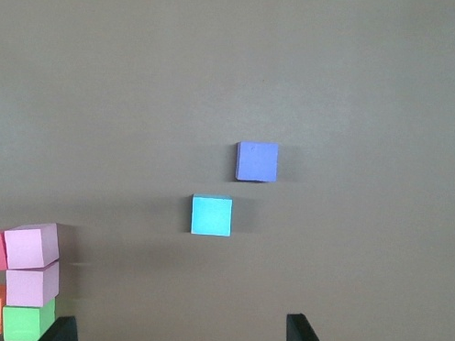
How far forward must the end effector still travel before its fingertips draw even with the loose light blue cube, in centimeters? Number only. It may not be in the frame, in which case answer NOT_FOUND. 39.2
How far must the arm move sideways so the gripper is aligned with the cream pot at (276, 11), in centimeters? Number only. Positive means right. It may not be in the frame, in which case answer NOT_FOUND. NOT_FOUND
